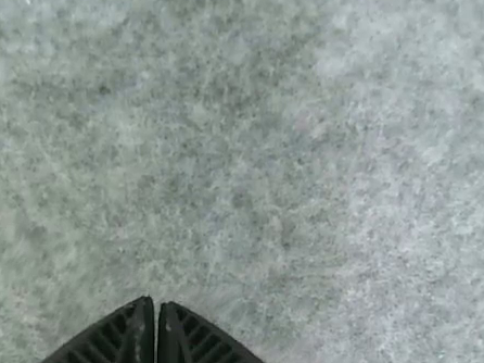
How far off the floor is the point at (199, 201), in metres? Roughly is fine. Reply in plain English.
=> It's 0.00 m up.
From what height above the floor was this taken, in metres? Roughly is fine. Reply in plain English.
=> It's 0.13 m up.
